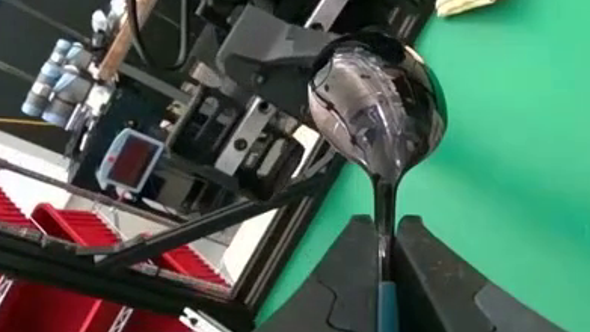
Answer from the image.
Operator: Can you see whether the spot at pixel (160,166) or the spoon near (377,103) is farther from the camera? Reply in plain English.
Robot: I think the spot at pixel (160,166).
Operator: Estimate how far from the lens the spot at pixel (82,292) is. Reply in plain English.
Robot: Maybe 61.3 cm.
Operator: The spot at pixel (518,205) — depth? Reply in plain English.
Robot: 43.1 cm from the camera.
